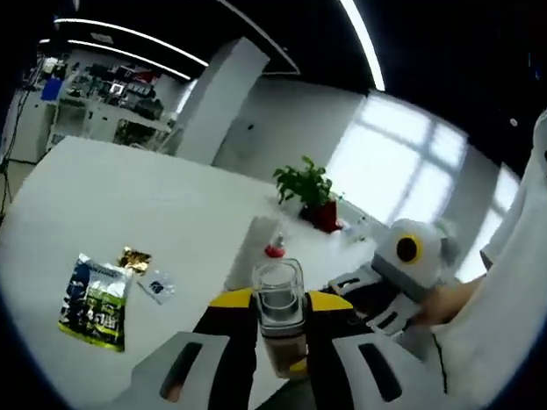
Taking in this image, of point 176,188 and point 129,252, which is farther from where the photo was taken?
point 176,188

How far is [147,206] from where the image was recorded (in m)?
0.46

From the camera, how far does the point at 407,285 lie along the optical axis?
0.13 metres

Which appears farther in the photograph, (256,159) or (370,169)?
(256,159)

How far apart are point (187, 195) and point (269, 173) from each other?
248.0cm

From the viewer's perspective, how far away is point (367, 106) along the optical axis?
2284 millimetres

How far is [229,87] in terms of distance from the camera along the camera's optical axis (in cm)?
250.0

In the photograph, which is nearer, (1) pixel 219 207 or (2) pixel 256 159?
(1) pixel 219 207

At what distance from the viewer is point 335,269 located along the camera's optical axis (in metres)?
0.70

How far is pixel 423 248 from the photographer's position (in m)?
0.12

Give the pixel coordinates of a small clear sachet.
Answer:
[155,284]

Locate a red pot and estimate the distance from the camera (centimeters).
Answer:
(324, 216), 114.3 centimeters

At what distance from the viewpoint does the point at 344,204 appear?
2.39 m

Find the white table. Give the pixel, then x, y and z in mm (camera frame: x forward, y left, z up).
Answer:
(127, 199), at (425, 428, 17)

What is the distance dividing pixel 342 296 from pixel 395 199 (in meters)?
2.44

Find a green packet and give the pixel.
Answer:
(94, 298)

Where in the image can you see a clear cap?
[281,304]

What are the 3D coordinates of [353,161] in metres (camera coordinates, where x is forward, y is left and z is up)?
(2.400, -1.116, 0.620)

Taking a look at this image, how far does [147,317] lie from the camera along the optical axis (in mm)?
199

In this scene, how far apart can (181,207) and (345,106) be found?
2829mm

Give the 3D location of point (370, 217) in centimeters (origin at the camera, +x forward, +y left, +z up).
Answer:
(220.7, -127.5, -15.9)

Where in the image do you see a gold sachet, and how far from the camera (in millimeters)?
(131, 257), 280 millimeters

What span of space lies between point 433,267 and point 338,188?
2.53 metres
